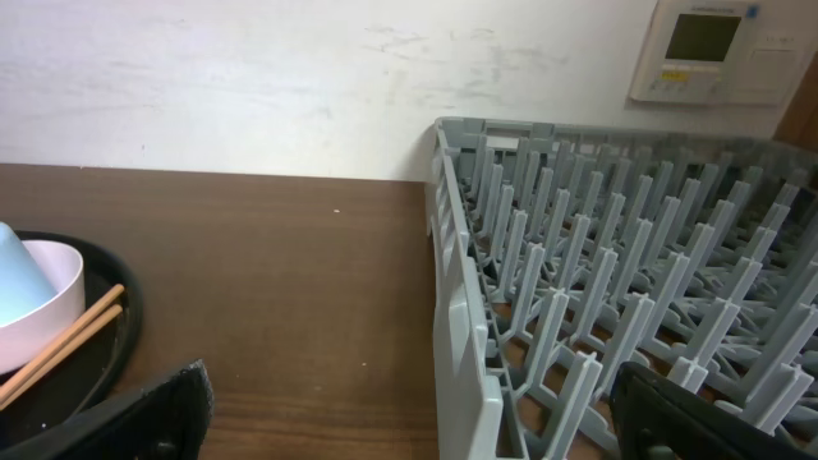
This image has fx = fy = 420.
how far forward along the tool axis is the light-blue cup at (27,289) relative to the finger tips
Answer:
The light-blue cup at (27,289) is 17.4 cm ahead.
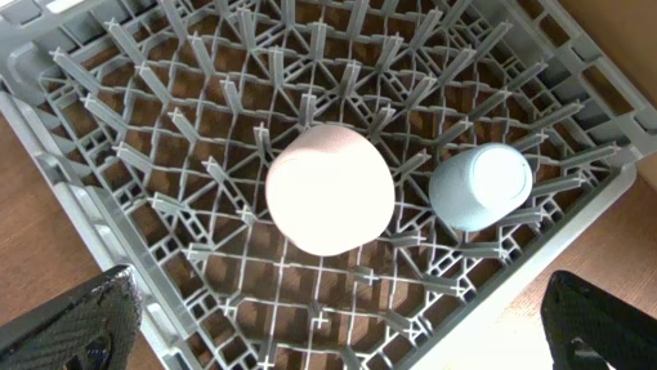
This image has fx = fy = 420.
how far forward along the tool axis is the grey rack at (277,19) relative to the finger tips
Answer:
The grey rack at (277,19) is 43.2 cm ahead.
